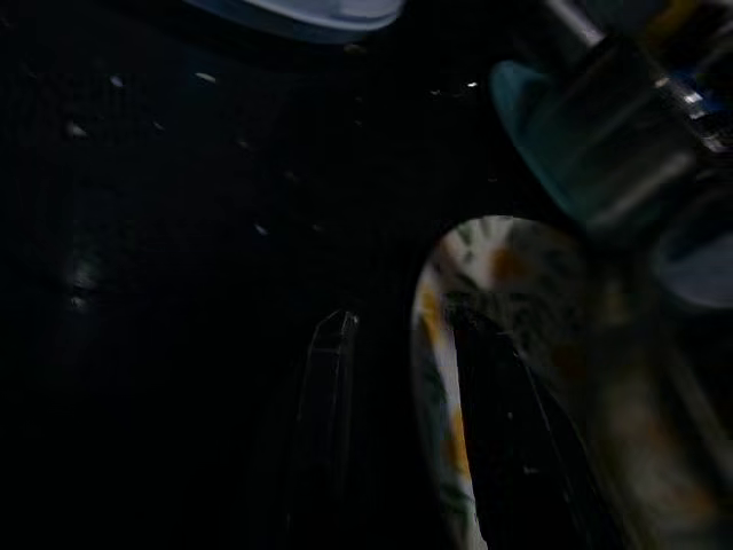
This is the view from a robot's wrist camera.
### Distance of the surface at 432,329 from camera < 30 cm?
Yes

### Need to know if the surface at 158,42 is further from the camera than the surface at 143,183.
Yes

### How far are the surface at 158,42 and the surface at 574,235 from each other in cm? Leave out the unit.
22.5

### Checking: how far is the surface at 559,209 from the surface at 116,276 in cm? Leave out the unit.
23.6

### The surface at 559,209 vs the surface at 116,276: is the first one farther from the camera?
Yes

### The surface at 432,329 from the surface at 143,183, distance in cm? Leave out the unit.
9.3

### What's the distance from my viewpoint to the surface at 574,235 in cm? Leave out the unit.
26.5

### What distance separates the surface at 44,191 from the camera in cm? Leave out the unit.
11.0

